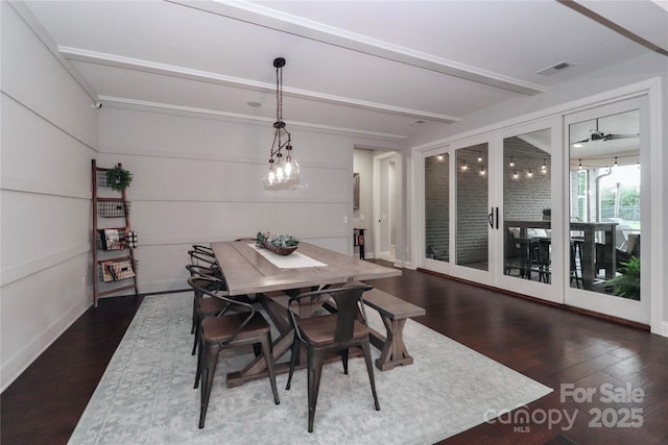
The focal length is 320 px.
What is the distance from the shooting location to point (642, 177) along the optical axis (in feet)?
10.4

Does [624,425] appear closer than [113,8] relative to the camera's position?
Yes

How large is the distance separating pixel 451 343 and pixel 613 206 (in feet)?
7.94

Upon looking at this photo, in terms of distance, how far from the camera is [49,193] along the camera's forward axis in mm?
2855

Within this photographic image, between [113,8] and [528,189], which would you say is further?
[528,189]

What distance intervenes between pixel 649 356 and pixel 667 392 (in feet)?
1.99

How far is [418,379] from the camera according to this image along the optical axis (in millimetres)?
2234

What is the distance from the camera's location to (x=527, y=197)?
4.35m

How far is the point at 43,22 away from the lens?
8.54ft

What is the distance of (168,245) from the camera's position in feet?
15.5

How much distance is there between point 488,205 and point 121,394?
4.79m

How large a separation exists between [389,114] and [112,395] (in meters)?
4.60

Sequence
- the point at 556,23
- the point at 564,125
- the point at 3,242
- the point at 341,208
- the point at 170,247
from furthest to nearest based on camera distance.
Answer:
1. the point at 341,208
2. the point at 170,247
3. the point at 564,125
4. the point at 556,23
5. the point at 3,242

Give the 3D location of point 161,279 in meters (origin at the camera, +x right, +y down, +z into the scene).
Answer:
(-2.51, 0.83, 4.70)

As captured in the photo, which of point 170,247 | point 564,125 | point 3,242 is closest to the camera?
point 3,242

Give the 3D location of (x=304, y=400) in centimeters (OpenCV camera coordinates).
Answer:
(-18, 110, 199)

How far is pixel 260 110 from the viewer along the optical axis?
4.81m

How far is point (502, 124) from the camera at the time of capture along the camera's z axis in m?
4.52

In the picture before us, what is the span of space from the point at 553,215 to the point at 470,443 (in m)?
3.27

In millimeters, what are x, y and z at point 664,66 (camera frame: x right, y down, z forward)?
(3048, -1445, 2982)

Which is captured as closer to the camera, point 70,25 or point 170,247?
point 70,25

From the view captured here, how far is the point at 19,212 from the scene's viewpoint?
2393 mm

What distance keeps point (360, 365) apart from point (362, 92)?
10.6 feet
